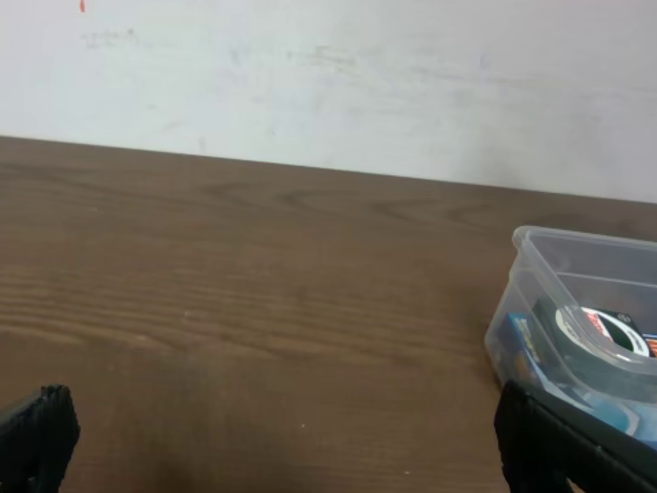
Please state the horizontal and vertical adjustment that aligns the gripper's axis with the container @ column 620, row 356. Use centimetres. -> right: 17.5 / down: 7.5
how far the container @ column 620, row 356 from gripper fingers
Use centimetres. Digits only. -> 21.8
